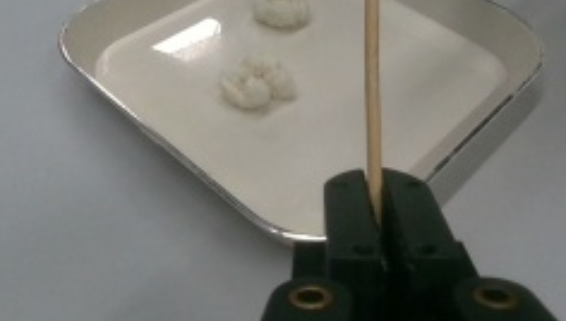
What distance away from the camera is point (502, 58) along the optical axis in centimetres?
22.3

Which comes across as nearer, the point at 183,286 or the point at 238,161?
the point at 183,286

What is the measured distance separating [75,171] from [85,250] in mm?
33

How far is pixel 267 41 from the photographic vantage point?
0.228 metres

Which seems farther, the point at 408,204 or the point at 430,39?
the point at 430,39

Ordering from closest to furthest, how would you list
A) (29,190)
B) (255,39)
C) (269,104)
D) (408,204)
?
1. (408,204)
2. (29,190)
3. (269,104)
4. (255,39)

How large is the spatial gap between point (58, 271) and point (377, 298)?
118mm

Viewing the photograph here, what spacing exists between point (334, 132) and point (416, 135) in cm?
3.1

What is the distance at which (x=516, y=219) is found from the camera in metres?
0.173

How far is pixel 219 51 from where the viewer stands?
0.733 ft

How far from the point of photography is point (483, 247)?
0.543 feet

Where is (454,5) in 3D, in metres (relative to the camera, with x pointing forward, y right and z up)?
(0.233, 0.077, 0.070)

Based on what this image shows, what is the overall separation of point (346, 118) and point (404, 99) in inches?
1.05

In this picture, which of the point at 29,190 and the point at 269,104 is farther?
the point at 269,104

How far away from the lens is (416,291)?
68 mm

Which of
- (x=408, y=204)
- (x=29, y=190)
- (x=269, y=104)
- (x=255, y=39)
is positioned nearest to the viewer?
(x=408, y=204)

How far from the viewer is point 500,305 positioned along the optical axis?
0.199 ft

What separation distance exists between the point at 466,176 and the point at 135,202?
0.380 feet

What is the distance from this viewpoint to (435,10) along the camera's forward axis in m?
0.240

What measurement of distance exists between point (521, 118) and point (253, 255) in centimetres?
12.3

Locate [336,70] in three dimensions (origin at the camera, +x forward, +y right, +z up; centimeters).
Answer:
(21.7, 2.3, 3.7)

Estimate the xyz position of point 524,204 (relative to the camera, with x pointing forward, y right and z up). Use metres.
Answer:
(0.177, 0.085, -0.016)

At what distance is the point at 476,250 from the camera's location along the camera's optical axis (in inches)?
6.50
